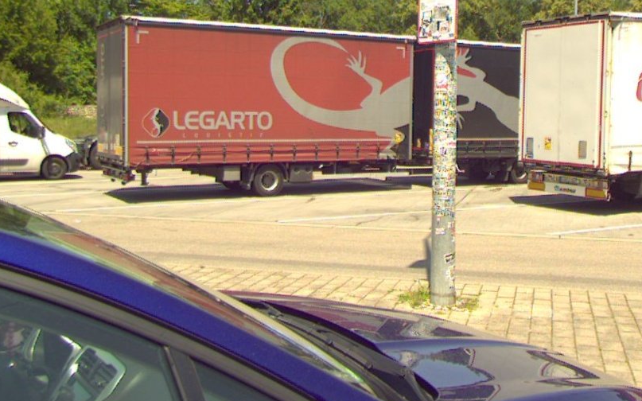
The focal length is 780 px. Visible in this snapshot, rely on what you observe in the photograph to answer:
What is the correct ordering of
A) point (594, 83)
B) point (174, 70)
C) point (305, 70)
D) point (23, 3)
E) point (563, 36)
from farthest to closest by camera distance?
1. point (23, 3)
2. point (305, 70)
3. point (174, 70)
4. point (563, 36)
5. point (594, 83)

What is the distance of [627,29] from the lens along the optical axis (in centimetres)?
1572

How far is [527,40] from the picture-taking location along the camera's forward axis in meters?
17.3

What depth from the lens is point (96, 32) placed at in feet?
61.3

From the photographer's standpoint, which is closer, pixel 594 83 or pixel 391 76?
pixel 594 83

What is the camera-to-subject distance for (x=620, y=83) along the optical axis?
15798 millimetres

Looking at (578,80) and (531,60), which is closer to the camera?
(578,80)

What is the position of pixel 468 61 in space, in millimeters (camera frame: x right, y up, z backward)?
(4155, 3758, -21730)

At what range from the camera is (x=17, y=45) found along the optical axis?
119 ft

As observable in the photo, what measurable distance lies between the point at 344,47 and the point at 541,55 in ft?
17.1

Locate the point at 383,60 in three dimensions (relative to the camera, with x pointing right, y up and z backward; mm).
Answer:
(1635, 3540, -20455)

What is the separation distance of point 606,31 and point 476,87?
676 cm

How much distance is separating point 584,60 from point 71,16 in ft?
106

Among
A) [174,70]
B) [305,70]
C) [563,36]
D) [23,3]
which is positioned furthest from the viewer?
[23,3]

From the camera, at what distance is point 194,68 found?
59.1 ft

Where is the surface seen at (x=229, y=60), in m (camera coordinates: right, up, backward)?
(-2.16, 3.16, -18.34)

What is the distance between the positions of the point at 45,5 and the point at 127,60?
2595 centimetres

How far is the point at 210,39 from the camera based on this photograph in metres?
18.1

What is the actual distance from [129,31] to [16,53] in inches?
877

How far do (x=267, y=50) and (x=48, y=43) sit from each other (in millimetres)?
24796

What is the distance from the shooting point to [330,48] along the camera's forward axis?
19679 millimetres

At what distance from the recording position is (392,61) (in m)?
20.6

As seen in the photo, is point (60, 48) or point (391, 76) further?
point (60, 48)
